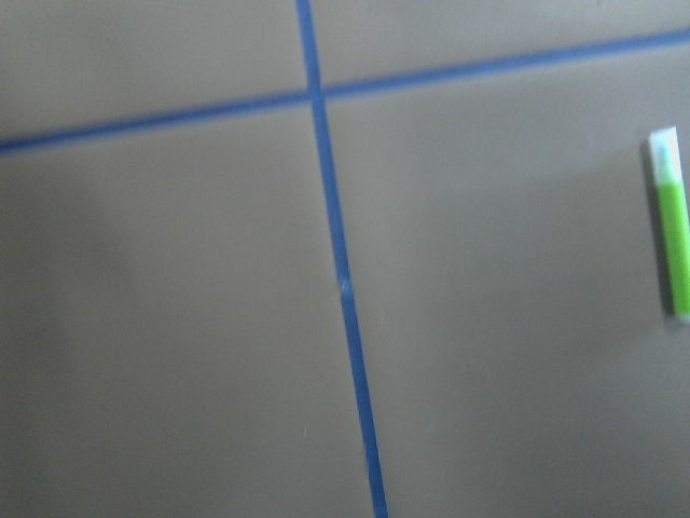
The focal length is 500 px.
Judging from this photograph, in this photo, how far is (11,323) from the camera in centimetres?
36.3

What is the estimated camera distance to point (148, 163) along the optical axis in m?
0.36

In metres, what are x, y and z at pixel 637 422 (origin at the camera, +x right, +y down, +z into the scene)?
(0.214, 0.118, 0.366)

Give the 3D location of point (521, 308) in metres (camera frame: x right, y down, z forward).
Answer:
(0.127, 0.033, 0.363)

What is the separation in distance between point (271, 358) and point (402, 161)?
0.561 feet

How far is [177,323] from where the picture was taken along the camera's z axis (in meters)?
0.36

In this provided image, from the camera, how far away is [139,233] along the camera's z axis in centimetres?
36.0

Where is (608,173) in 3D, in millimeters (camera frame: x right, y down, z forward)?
(188, -63, 357)

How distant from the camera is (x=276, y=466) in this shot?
36.8 centimetres

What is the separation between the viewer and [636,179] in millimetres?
358

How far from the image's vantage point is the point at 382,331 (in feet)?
1.19

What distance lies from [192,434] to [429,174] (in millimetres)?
256

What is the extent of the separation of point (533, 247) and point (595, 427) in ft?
0.46

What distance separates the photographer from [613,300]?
1.188ft

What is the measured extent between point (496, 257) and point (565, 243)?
0.165 feet

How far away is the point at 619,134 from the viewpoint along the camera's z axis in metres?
0.36

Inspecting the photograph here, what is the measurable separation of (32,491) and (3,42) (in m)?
0.33

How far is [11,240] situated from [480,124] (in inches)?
13.63
